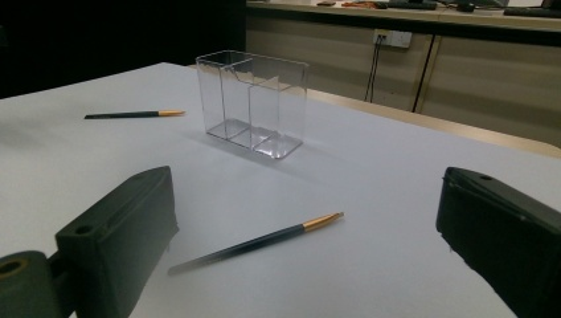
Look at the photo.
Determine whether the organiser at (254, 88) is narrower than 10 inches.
Yes
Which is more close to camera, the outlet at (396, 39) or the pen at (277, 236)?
The pen is in front.
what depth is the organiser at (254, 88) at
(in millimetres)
Depth: 308 millimetres.
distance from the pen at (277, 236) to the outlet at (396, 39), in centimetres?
My estimate is 138 centimetres.
